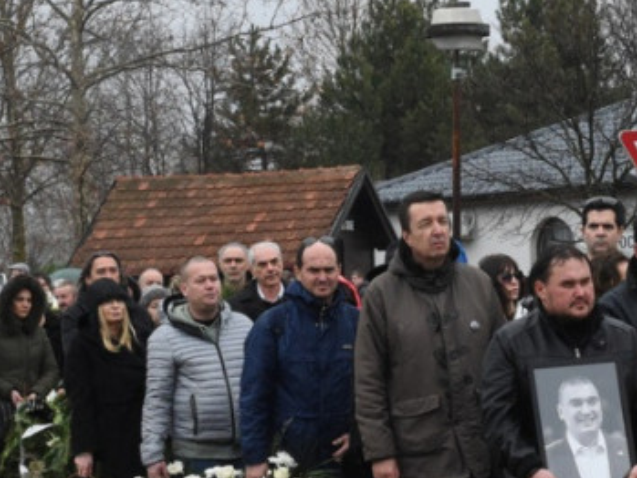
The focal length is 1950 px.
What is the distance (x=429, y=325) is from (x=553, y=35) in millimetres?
38329

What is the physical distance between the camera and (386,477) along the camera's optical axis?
760 cm

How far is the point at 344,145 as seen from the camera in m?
63.4

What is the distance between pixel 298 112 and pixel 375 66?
4.39m

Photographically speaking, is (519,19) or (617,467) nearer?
(617,467)

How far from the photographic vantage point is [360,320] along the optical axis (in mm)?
7811

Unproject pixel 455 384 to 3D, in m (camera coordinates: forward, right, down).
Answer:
(7.61, 0.53, 0.57)

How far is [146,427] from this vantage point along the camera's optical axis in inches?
369

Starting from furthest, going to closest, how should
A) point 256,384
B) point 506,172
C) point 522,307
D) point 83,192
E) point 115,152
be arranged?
point 506,172, point 115,152, point 83,192, point 522,307, point 256,384

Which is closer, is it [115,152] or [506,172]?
[115,152]

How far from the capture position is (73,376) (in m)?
10.2

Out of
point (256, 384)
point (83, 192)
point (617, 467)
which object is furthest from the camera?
point (83, 192)

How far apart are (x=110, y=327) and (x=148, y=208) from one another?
13.2 metres

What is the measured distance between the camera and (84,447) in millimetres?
10181

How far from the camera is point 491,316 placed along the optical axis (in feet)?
25.4

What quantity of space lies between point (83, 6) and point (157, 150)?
131 feet

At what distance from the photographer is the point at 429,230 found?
7.66 meters

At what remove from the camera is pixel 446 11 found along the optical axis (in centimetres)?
1998

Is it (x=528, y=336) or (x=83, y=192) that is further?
(x=83, y=192)

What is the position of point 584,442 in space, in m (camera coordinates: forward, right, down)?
(6.93, 0.95, 0.72)

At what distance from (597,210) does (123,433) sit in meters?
2.77

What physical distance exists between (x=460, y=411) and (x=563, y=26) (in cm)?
3755

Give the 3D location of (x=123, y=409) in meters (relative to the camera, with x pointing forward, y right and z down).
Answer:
(10.25, -1.03, 0.90)
